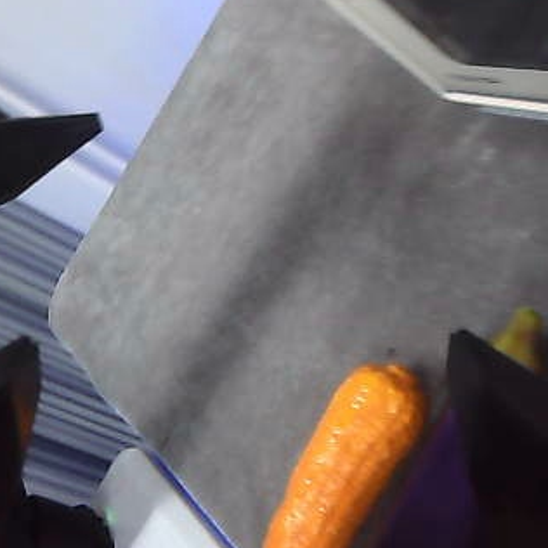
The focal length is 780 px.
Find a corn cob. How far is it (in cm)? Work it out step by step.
Position in the image: (352, 467)
Endpoints: (302, 455), (377, 504)
Apparent size = sqrt((377 - 302)^2 + (504 - 455)^2) = 90 px
Actual size ≈ 4.5 cm
Depth = focal length * actual size / apparent size = 780 * 4.5 / 90 = 39.0 cm
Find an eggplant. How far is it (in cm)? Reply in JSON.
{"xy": [446, 503], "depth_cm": 34.9}
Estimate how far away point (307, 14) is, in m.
0.753
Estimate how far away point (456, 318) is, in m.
0.443
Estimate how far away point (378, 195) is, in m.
0.546
